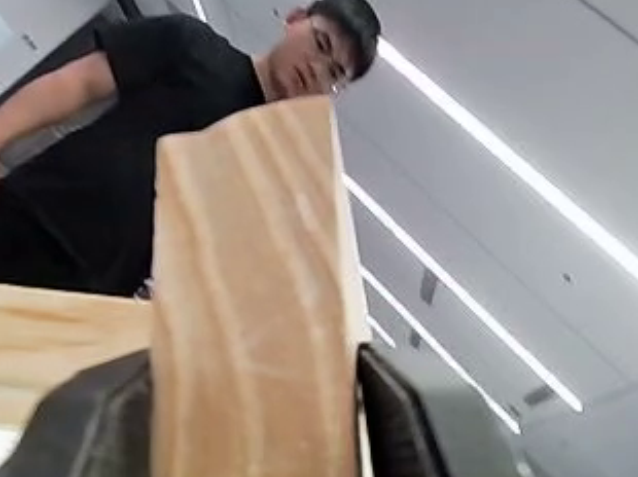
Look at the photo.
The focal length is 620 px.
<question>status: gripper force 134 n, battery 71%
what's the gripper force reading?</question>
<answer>134 n</answer>
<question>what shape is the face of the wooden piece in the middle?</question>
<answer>roughly rectangular</answer>
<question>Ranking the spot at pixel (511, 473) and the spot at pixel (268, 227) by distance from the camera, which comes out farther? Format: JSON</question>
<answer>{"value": "spot at pixel (268, 227)"}</answer>
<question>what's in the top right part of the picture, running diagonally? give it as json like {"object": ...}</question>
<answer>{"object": "strip light on the ceiling"}</answer>
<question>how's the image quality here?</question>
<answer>it's a bit soft and blurry, especially around the gripper at the bottom.</answer>
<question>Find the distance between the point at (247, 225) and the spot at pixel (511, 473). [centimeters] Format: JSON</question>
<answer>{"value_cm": 5.5}</answer>
